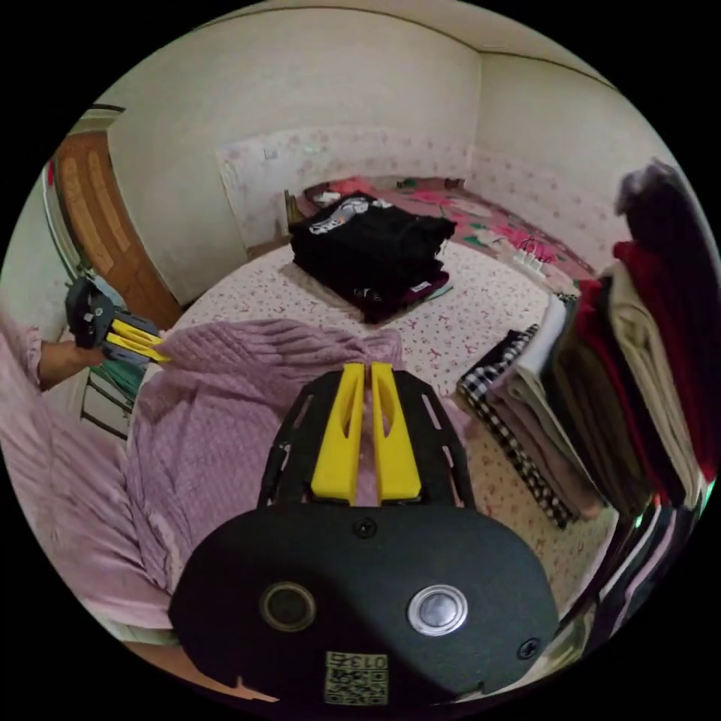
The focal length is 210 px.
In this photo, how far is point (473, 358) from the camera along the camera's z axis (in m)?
0.396

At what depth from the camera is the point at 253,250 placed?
1.527 metres

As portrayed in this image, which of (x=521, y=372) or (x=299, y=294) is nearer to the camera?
(x=521, y=372)

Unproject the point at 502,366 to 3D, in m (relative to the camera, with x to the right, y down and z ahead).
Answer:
(0.246, 0.001, 0.324)

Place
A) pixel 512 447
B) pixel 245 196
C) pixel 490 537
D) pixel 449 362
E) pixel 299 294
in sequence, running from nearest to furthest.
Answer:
pixel 490 537, pixel 512 447, pixel 449 362, pixel 299 294, pixel 245 196

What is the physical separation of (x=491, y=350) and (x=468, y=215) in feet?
4.599

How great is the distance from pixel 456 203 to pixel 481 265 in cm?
128.7

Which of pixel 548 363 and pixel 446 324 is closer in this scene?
pixel 548 363

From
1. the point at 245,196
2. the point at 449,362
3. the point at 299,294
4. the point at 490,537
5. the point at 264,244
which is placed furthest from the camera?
the point at 264,244

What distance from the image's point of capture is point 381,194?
4.436 feet

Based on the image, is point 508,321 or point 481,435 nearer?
point 481,435

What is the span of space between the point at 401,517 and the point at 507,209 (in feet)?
8.623

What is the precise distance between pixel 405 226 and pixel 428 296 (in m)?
0.176

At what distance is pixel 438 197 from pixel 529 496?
205.9 cm

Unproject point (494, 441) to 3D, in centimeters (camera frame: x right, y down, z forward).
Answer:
(22.6, 12.8, 30.5)

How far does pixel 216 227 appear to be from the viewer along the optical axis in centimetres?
123.5

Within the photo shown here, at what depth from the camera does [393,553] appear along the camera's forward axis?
0.128ft

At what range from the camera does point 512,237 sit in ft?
3.389

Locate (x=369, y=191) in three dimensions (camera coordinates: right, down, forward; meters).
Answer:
(0.061, -1.441, 1.387)

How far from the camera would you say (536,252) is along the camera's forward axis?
75.5 centimetres

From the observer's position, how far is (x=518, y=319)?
464 millimetres

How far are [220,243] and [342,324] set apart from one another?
68.85 inches

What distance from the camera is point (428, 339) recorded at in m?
0.422
